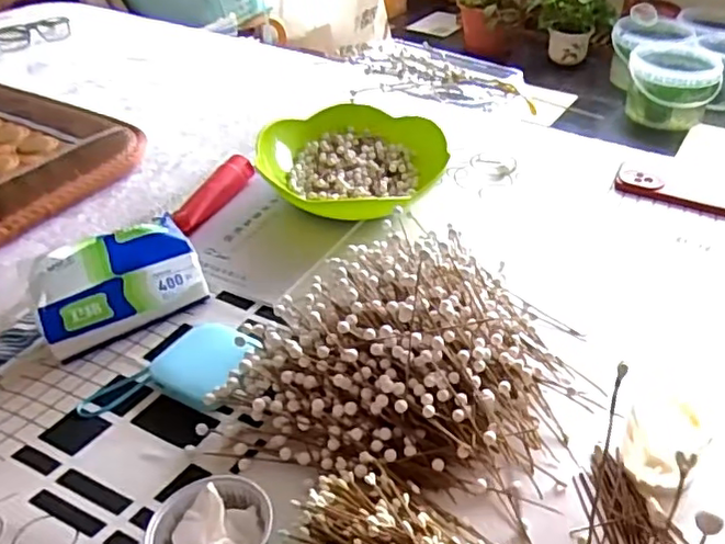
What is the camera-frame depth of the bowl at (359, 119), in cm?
83.5
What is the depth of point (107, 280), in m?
0.58
